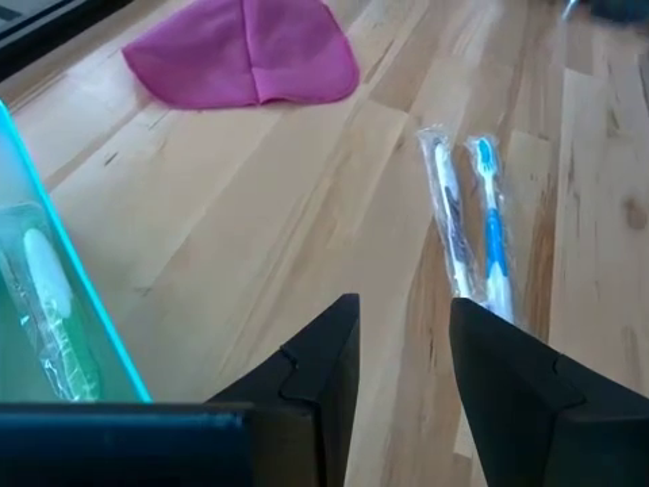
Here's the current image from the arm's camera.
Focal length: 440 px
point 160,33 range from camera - 35.7 cm.
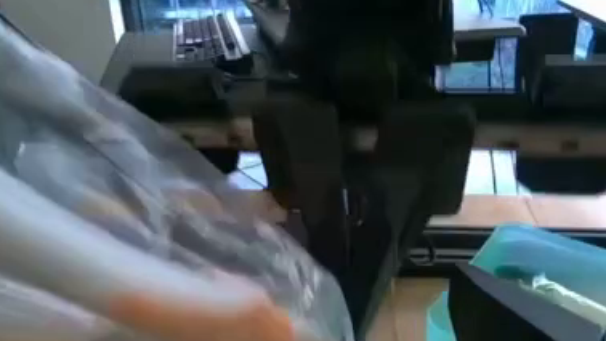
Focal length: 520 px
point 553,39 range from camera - 304.7 cm.
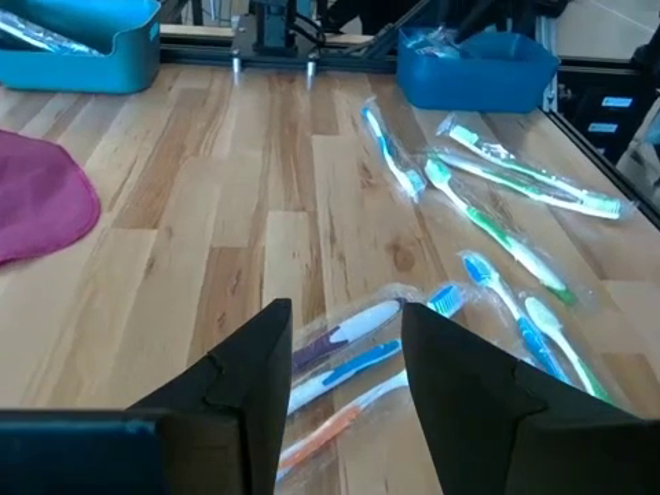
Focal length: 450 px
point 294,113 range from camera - 54.2 cm.
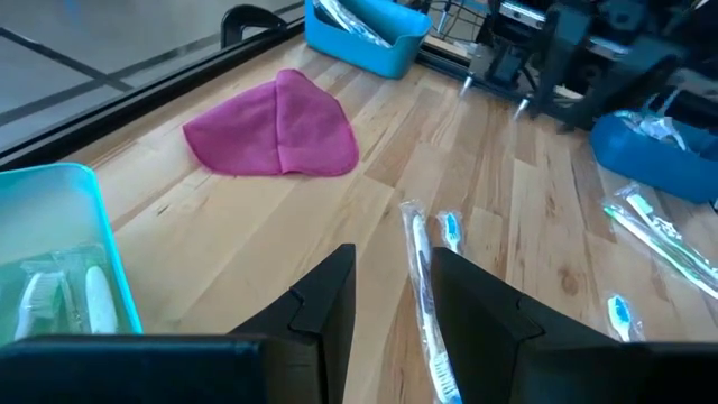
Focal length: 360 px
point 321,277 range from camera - 8.3 cm.
